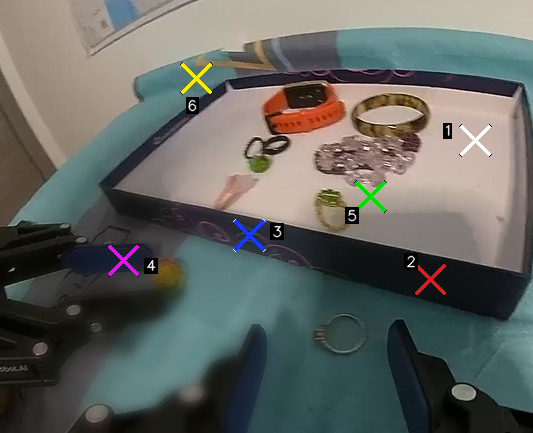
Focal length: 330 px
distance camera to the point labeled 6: 49.7 cm
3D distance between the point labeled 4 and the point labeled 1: 24.5 cm
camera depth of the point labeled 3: 16.5 cm
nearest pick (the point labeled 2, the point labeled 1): The point labeled 2
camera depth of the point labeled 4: 19.3 cm
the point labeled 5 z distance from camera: 18.0 cm
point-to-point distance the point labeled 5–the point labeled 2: 7.7 cm
